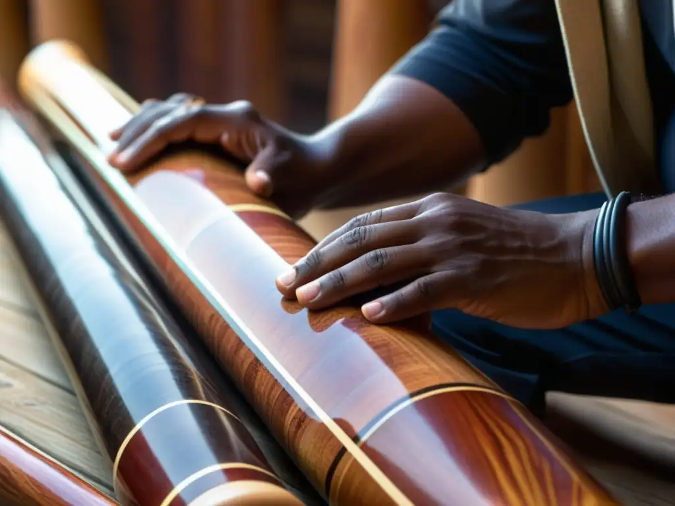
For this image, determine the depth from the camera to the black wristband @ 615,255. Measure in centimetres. ~66.6 centimetres
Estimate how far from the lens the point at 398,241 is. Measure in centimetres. ~67.0 centimetres
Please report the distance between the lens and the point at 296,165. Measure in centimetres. ~91.1 centimetres
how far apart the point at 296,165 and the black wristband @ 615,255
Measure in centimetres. ~32.5 centimetres
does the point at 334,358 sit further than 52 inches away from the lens no
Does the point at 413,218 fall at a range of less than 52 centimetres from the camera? no
